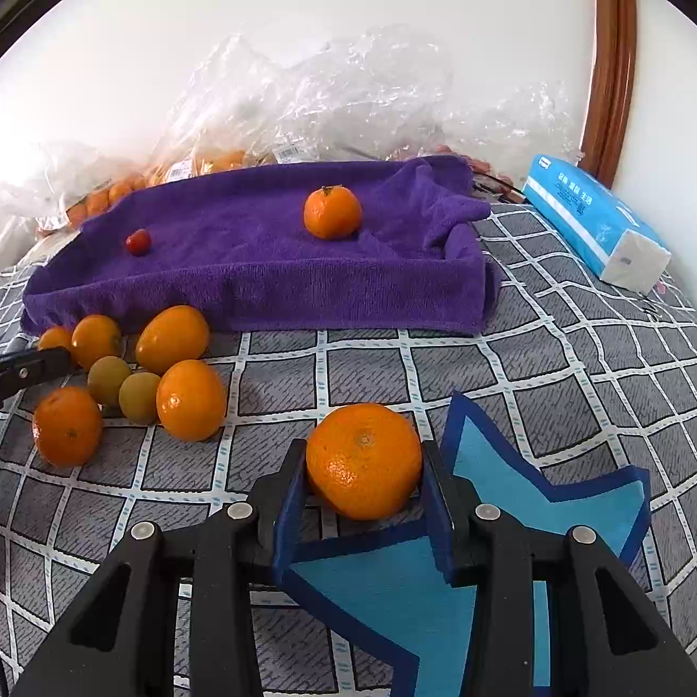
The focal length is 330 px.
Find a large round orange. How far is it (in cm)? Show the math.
Location: (364, 460)
Opposite edges: (306, 461), (421, 461)
Size in the image = 421 - 306 = 115 px
Real size ≈ 3.6 cm
Depth = focal length · real size / size in the image = 330 · 3.6 / 115 = 10.3 cm
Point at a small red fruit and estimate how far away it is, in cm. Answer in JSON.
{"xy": [138, 243], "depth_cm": 22.1}
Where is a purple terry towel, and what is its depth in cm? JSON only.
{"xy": [234, 252], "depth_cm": 22.1}
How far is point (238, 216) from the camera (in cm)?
26.9
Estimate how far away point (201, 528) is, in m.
0.064
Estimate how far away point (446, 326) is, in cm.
16.7
